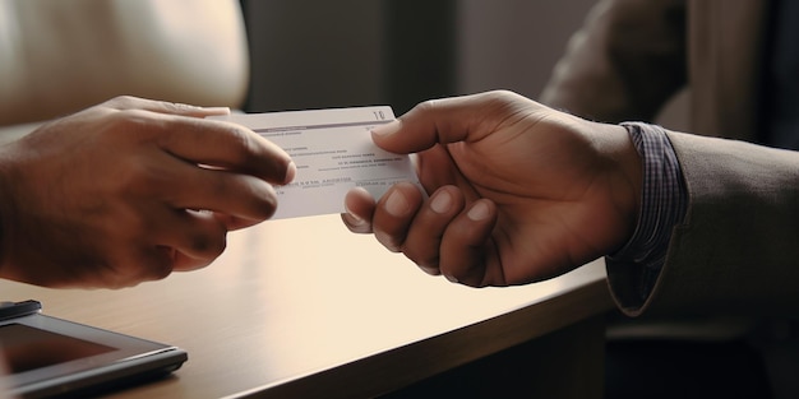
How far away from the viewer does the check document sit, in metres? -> 0.987 m
